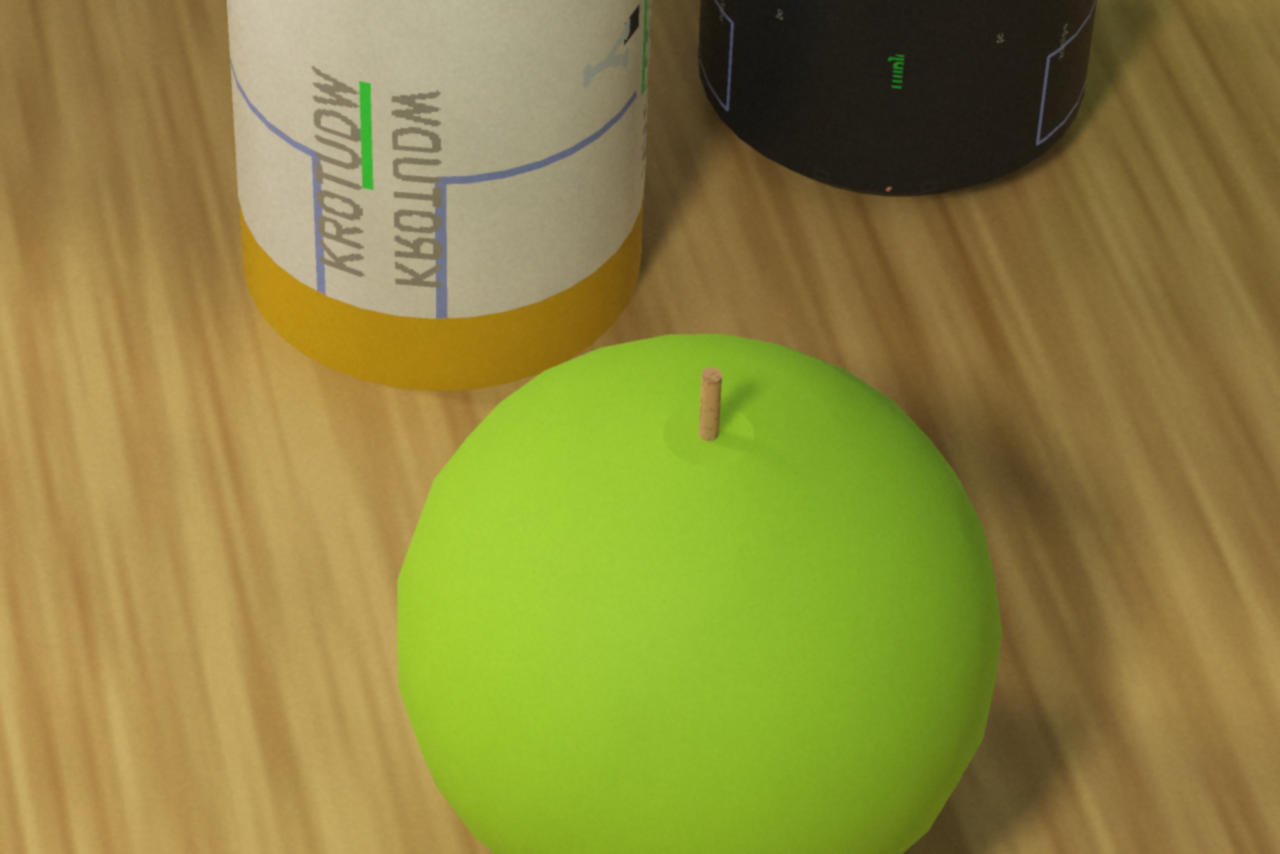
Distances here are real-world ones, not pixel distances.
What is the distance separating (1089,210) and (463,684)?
0.179 metres

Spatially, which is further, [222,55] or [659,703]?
[222,55]

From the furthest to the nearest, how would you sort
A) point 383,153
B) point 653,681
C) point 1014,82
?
1. point 1014,82
2. point 383,153
3. point 653,681

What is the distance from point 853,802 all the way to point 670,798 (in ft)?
0.076

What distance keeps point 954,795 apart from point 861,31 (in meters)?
0.124

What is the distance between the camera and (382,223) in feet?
1.876

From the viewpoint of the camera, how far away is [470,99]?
1.820ft

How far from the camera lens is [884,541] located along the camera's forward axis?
1.592ft

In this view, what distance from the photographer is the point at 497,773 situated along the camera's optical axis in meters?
0.489

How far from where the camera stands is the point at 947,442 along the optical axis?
59.0 centimetres

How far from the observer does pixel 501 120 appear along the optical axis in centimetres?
55.9

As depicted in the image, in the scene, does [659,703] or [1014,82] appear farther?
[1014,82]

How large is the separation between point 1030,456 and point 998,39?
6.4 centimetres

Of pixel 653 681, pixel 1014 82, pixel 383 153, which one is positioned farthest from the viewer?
pixel 1014 82

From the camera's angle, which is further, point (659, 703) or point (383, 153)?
point (383, 153)

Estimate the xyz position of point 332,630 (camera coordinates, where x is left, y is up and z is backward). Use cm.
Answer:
(4.3, -2.9, -56.0)

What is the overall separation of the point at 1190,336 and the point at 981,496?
0.049 meters

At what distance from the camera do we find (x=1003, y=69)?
1.990 ft

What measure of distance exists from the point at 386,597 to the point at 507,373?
0.153 feet

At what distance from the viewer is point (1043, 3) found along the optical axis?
1.975 feet

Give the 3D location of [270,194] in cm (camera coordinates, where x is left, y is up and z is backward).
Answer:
(5.4, 3.4, -58.2)

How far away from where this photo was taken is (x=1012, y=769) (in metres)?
0.545

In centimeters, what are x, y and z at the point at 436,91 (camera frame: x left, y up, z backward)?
(2.8, 4.7, -55.3)
